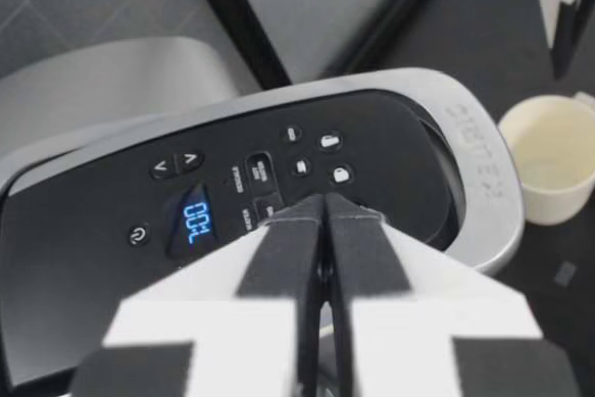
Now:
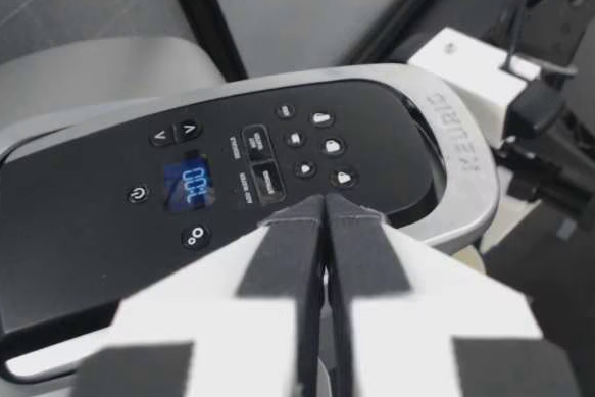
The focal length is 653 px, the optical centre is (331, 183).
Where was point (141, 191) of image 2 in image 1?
[141, 231]
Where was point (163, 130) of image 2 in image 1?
[164, 160]
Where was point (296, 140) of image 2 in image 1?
[302, 169]
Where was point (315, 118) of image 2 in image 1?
[323, 142]
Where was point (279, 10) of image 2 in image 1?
out of view
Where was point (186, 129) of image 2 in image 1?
[187, 158]
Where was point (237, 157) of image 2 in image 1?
[240, 191]
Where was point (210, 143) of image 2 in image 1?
[212, 174]
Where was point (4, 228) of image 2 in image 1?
[9, 269]
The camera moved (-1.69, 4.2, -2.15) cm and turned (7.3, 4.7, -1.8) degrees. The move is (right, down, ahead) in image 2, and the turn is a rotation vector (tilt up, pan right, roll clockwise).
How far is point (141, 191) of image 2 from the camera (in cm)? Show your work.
In image 1: (141, 231)
Lens distortion: small
Without the rotation = (141, 231) rotated by (-7.3, -4.7, 1.8) degrees = (75, 311)
Shift in y = 311 - 191 = 120 px
Pixels from centre = 311 - 183 = 128 px
Depth = (focal length × move down - pixels from centre × move ahead) / shift = (653 × 4.2 - 128 × (-2.15)) / 120 = (2742.6 - (-275.2)) / 120 = 3017.8 / 120 = 25.1 cm
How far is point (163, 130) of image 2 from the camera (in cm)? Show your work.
In image 1: (164, 160)
Lens distortion: small
Without the rotation = (164, 160) rotated by (-7.3, -4.7, 1.8) degrees = (104, 238)
Shift in y = 238 - 130 = 108 px
Pixels from centre = 238 - 183 = 55 px
Depth = (focal length × move down - pixels from centre × move ahead) / shift = (653 × 4.2 - 55 × (-2.15)) / 108 = (2742.6 - (-118.25)) / 108 = 2860.85 / 108 = 26.5 cm
